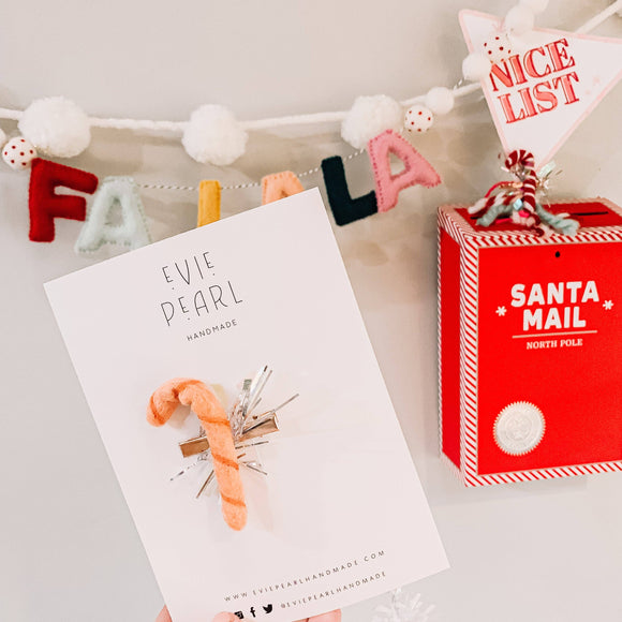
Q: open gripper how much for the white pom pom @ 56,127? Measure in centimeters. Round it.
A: 7 cm.
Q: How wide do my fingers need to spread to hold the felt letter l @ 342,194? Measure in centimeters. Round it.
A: 4 cm.
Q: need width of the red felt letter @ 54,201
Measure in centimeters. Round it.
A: 6 cm.
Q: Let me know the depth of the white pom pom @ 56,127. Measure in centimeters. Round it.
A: 87 cm.
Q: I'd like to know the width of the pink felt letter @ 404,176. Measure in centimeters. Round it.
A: 6 cm.
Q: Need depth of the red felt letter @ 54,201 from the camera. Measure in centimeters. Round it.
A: 88 cm.
